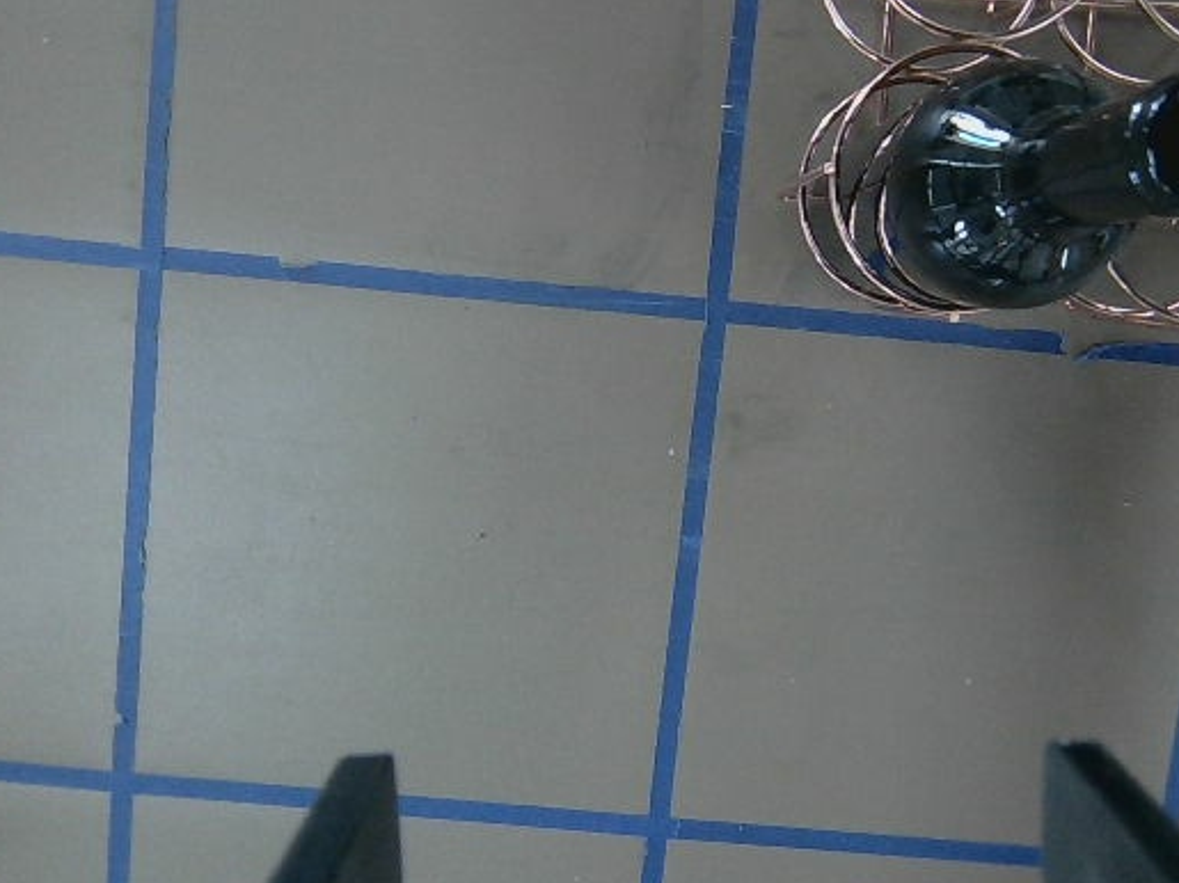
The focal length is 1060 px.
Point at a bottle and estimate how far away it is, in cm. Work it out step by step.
Position in the image: (1024, 174)
Endpoints: (1078, 74), (1078, 287)
Span in pixels = 287 - 74 = 213 px
Physical span ≈ 5.9 cm
Depth = focal length * physical span / span in pixels = 1060 * 5.9 / 213 = 29.4 cm
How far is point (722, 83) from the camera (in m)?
0.45
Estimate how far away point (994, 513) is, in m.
0.47
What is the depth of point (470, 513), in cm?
47.0
